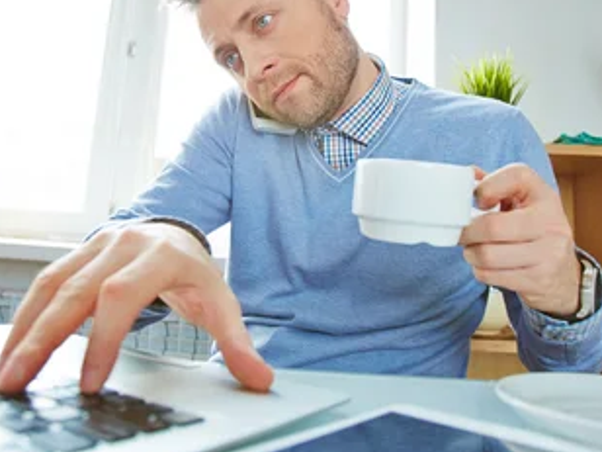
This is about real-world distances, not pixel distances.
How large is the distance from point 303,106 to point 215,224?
9.7 inches

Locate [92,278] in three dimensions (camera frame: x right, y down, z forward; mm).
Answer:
(-159, 39, 449)

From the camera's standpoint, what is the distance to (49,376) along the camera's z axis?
418 mm

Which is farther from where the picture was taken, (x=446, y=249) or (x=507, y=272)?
(x=446, y=249)

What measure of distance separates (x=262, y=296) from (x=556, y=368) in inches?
15.1

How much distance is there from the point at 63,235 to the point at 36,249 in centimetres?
34

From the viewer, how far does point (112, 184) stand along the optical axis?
1.91 meters

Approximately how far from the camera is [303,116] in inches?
36.7

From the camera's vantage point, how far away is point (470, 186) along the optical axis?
48cm

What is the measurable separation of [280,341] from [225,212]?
27 cm

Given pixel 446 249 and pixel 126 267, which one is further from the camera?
pixel 446 249

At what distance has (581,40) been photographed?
5.34 ft

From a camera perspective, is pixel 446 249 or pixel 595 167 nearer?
pixel 446 249

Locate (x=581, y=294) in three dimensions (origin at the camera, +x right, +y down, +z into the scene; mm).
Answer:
(295, 70, 652)

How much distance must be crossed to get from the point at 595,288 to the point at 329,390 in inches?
13.9

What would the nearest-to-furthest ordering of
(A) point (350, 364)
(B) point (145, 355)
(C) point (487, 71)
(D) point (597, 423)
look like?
(D) point (597, 423) < (B) point (145, 355) < (A) point (350, 364) < (C) point (487, 71)

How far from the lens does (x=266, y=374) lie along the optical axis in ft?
1.38

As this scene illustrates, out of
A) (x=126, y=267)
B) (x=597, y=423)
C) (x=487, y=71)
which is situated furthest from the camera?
(x=487, y=71)

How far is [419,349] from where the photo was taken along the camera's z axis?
0.79 m

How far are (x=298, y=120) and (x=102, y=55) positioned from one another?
129cm

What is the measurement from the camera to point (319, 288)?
0.86m

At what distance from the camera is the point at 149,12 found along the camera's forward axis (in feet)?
6.48

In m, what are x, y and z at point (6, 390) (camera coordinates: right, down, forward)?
(-0.18, 0.10, 0.36)
